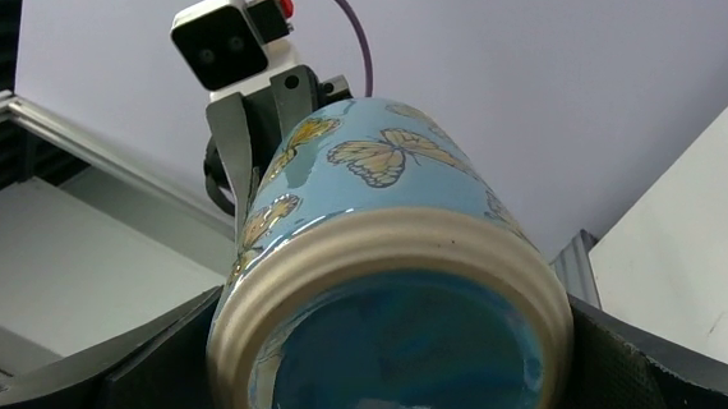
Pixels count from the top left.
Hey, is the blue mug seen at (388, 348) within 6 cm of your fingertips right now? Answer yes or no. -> yes
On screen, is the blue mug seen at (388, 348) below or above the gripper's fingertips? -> below
